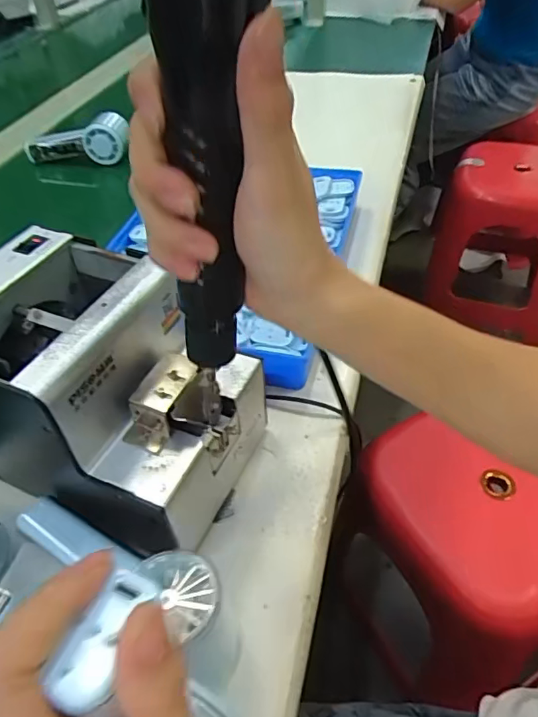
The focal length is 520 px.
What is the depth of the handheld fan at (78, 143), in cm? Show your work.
Opposite edges: (25, 148), (127, 151)
Real size ≈ 14.9 cm
Apparent size = √((127 - 25)² + (151 - 148)²) = 102 px
Depth = focal length · real size / apparent size = 520 · 14.9 / 102 = 76.0 cm
